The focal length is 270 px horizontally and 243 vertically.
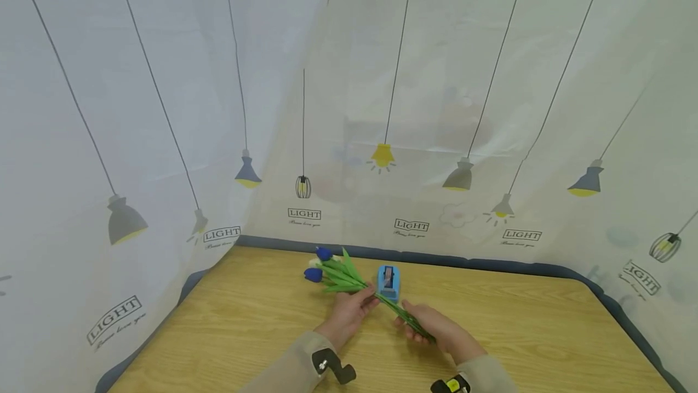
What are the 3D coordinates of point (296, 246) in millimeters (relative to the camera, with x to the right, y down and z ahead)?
(-157, 167, 822)

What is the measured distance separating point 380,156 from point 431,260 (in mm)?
380

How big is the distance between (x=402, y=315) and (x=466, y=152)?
0.413 meters

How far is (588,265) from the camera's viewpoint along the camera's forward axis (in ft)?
2.311

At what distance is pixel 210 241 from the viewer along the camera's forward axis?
2.260ft

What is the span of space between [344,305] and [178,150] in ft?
1.531

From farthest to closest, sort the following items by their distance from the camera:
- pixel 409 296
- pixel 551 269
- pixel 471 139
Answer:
pixel 551 269, pixel 409 296, pixel 471 139

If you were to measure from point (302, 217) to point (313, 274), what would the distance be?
0.627 ft

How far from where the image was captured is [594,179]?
2.043ft

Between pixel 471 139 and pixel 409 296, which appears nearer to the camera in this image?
pixel 471 139

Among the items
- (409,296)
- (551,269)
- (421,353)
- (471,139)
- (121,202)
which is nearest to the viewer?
(121,202)

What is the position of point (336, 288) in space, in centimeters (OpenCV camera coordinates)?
(-2.7, 23.0, 62.0)

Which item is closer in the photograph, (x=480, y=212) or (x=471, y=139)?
(x=471, y=139)

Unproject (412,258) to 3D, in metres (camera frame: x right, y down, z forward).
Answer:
(0.183, 0.200, 0.794)

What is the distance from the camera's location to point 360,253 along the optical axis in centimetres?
80.9

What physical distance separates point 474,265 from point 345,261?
0.386 m

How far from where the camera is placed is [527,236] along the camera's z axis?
28.23 inches

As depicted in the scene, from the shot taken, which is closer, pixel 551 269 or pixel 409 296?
pixel 409 296

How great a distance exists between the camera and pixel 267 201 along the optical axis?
0.739m

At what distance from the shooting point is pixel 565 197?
644mm

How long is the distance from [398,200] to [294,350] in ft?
1.394

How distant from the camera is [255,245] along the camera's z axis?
2.722ft

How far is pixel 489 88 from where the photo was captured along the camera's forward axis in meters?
0.545
